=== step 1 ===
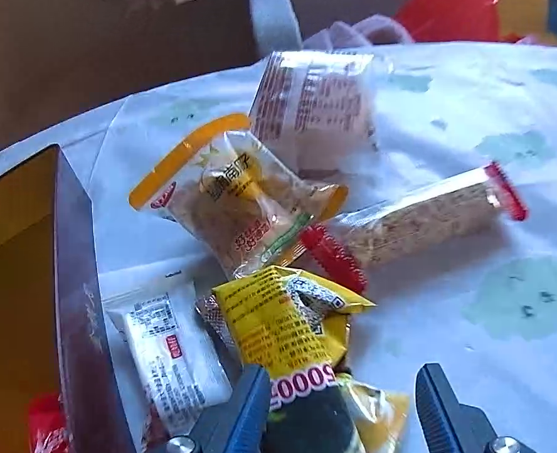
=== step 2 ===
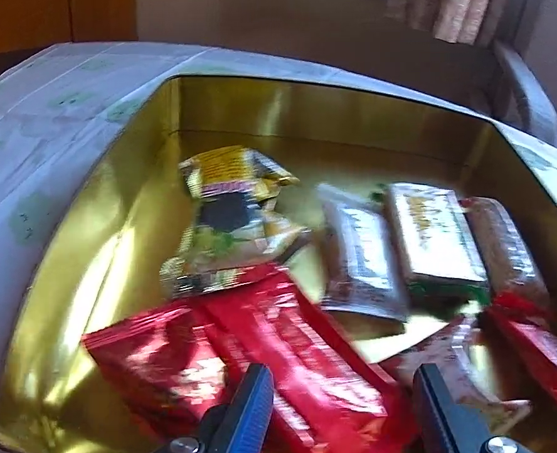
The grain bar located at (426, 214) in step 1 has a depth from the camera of 168 mm.
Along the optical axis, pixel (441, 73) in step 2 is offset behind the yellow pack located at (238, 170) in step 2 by 962 mm.
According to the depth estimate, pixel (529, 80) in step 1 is 286 mm from the camera.
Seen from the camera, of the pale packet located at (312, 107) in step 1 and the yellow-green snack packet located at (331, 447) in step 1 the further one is the pale packet.
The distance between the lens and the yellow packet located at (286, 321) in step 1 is 144 mm.
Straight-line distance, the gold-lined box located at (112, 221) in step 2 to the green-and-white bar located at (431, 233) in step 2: 189 mm.
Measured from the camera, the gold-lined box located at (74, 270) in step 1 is 179 mm away.
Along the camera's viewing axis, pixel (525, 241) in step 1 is 176 mm out.
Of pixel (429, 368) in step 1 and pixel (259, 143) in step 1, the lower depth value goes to pixel (429, 368) in step 1.
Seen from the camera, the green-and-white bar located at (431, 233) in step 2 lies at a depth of 218 mm.
